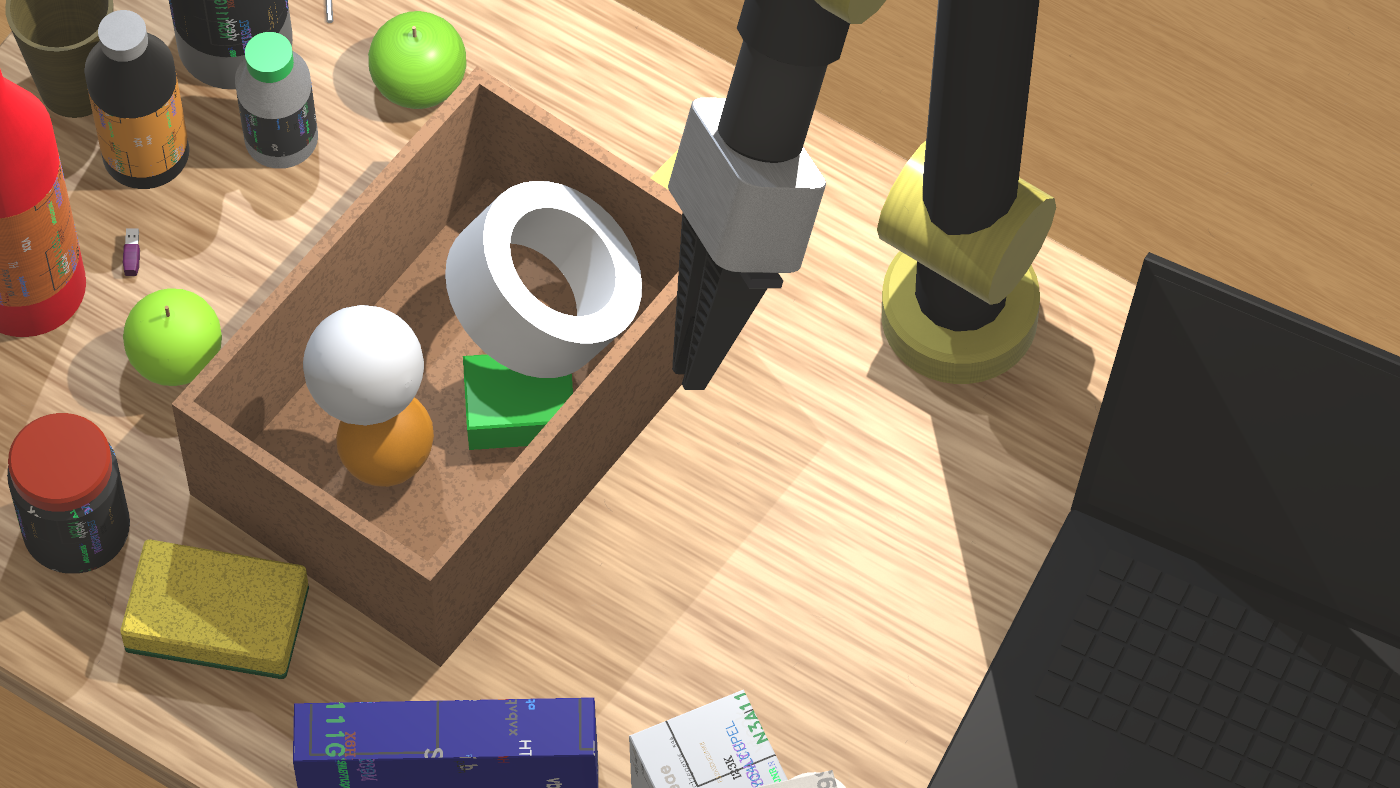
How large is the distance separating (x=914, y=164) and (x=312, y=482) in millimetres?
430

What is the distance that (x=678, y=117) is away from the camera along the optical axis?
344.2 centimetres

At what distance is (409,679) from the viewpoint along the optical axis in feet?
10.67

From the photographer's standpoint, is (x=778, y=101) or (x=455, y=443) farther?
(x=455, y=443)

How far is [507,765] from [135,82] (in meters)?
0.51

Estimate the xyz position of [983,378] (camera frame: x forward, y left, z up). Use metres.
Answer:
(3.340, -0.179, 0.010)

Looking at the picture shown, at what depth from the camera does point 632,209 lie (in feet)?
10.86

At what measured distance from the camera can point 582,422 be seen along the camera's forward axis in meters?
3.23

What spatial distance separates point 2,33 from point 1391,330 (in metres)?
1.19

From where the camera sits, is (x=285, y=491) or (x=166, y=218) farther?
(x=166, y=218)

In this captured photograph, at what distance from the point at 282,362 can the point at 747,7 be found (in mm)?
602

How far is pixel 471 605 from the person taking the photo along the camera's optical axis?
324.0 centimetres

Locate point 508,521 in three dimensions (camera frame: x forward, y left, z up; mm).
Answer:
(3211, 116, -77)

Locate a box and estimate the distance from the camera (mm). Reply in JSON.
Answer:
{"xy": [447, 744], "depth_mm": 3134}

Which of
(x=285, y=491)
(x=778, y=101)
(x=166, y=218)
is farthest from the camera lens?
(x=166, y=218)

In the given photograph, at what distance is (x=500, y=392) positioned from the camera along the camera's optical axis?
10.857 feet

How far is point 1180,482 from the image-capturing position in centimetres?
324.3

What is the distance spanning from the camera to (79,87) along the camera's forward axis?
340.6cm
